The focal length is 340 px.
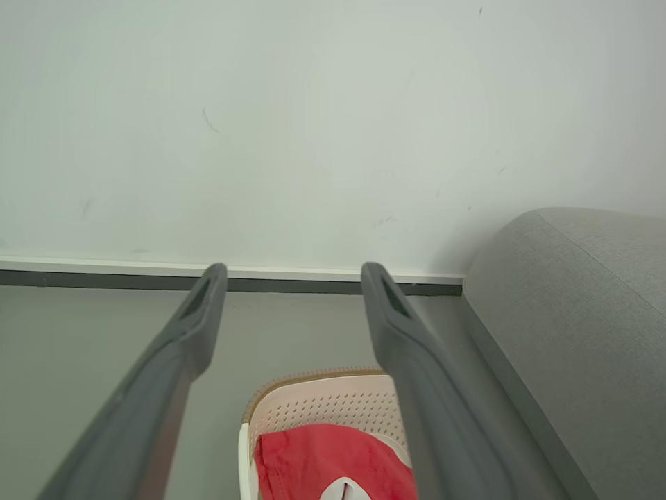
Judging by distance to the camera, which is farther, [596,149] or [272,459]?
[596,149]

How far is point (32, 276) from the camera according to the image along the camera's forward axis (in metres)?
0.59

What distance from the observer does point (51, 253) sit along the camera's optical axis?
0.58 m

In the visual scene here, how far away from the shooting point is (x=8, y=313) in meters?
0.54

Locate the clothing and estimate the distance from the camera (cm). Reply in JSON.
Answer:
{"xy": [325, 461], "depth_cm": 41.9}

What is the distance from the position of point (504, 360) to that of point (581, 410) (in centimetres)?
15.6

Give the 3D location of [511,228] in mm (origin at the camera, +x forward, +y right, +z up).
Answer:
(708, 346, 42)

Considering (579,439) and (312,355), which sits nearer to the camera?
(579,439)

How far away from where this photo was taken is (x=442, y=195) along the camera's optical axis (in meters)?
0.77

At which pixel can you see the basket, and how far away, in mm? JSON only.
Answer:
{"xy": [325, 405], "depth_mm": 507}

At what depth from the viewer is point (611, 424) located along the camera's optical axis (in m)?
0.48

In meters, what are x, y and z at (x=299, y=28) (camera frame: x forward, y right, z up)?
(0.515, -0.051, 0.332)

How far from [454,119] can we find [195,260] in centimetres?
57.5

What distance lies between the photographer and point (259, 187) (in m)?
0.64

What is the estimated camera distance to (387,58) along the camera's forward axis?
0.58 m

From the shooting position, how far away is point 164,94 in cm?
50.4

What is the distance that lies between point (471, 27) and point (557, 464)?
0.72m

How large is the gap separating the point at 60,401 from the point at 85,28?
550mm

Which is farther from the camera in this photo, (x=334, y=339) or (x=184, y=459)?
(x=334, y=339)
